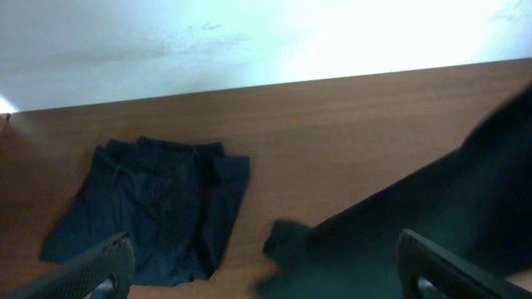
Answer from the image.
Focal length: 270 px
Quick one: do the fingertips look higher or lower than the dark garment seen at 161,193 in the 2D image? lower
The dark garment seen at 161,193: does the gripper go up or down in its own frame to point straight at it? down
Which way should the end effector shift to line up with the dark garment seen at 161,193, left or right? left
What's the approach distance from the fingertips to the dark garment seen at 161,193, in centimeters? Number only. 32.4
